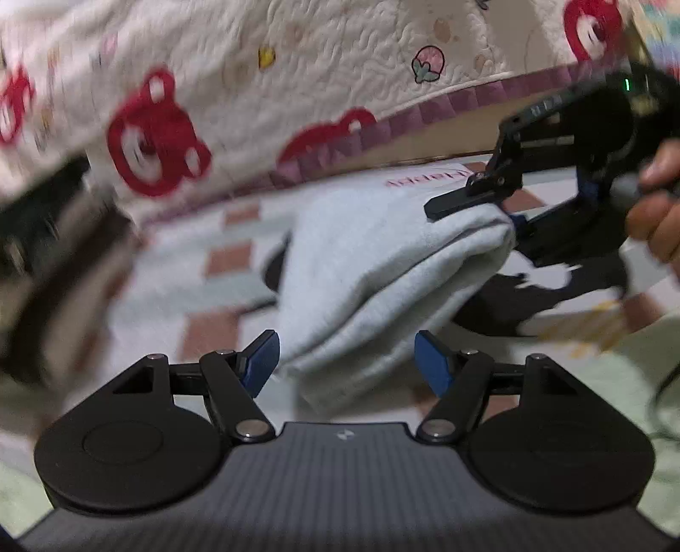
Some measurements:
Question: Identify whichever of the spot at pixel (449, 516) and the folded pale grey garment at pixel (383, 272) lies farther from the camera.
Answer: The folded pale grey garment at pixel (383, 272)

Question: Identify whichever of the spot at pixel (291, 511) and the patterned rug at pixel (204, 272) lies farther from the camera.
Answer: The patterned rug at pixel (204, 272)

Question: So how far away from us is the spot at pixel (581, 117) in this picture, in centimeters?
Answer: 13.2 cm

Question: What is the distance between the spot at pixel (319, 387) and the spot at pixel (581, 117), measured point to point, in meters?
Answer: 0.239 m

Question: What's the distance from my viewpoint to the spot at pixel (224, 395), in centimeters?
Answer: 7.2 cm

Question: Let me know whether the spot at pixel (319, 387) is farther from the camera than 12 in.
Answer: No

